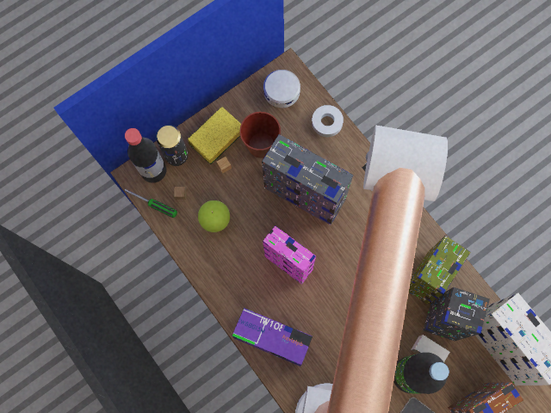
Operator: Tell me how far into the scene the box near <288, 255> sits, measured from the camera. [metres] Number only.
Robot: 1.39
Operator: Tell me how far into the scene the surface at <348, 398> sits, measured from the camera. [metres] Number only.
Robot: 0.90
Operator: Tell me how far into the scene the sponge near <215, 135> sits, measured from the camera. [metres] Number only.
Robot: 1.60
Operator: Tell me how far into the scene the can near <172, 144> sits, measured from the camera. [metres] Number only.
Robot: 1.49
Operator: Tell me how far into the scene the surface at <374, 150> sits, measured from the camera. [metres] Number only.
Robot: 1.06
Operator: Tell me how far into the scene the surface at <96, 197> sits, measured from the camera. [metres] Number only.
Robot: 2.41
